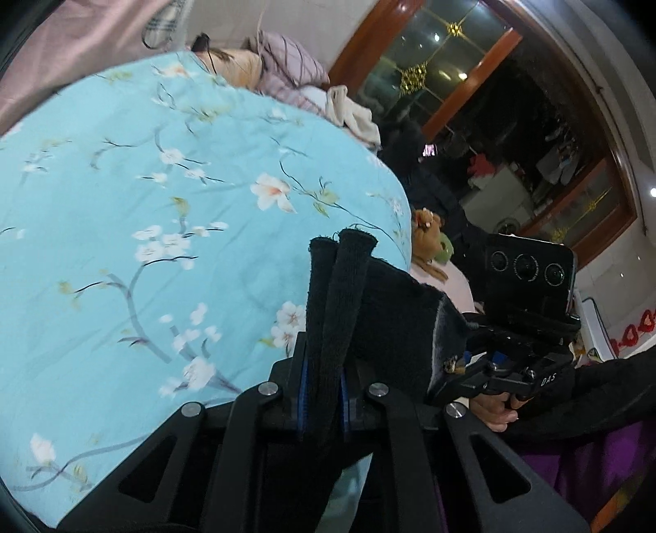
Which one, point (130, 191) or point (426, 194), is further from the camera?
point (426, 194)

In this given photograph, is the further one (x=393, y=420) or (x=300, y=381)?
(x=300, y=381)

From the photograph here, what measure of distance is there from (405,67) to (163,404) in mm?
2096

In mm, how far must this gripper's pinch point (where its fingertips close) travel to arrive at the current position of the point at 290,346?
90

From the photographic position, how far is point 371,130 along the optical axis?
47.71 inches

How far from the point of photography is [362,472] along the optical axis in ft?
0.577

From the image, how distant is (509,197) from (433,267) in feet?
8.150

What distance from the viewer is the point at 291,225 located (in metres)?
0.281

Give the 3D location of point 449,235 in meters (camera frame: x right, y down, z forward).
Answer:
(0.718, -0.223, 1.284)

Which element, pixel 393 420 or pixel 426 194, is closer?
pixel 393 420

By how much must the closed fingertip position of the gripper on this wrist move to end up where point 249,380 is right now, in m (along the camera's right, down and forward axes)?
(-0.057, 0.048, 0.049)

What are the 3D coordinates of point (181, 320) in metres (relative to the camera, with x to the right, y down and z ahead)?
(-0.112, 0.036, 0.177)

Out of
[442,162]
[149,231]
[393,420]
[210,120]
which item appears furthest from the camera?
[442,162]

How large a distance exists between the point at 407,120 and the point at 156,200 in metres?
1.523

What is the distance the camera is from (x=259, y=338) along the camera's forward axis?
0.664 ft

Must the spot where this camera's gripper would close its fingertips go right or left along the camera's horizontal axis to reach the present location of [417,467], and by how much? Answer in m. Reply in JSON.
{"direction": "right", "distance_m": 0.024}

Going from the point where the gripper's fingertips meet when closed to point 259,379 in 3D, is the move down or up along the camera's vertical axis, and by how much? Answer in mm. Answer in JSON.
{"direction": "down", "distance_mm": 48}

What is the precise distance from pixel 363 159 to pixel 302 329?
0.358 m

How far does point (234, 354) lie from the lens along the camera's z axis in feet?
0.606

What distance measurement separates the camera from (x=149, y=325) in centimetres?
16.2

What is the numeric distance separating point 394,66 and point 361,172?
5.732 feet

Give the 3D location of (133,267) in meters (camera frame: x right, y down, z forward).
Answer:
(-0.165, -0.006, 0.174)

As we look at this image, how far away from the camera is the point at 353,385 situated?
0.286 feet

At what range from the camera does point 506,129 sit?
2016mm

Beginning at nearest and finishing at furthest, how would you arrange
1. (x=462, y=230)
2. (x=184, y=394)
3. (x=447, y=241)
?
(x=184, y=394) → (x=447, y=241) → (x=462, y=230)

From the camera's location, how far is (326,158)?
1.289 feet

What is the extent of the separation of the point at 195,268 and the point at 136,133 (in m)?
0.231
